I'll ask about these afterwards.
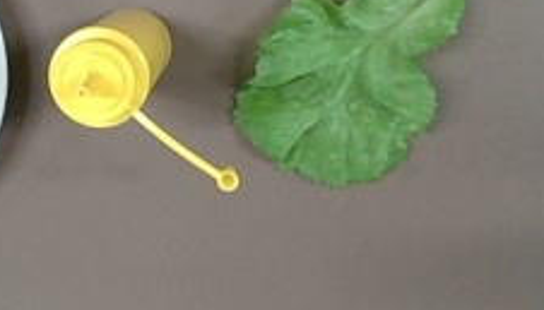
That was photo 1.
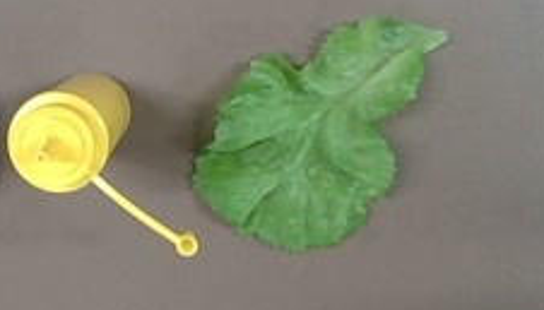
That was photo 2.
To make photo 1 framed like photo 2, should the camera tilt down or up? up
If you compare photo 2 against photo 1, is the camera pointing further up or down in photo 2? up
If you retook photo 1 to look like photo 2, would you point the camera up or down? up
